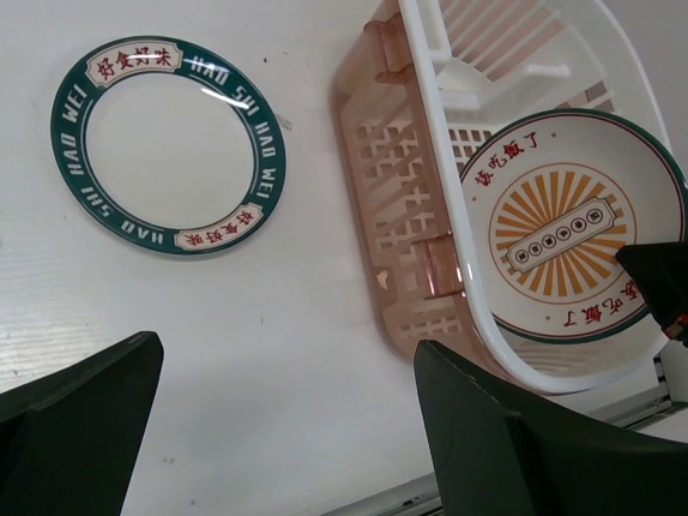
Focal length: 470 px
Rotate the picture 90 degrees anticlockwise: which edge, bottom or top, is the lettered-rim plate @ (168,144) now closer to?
bottom

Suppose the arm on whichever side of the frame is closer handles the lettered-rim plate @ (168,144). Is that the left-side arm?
yes

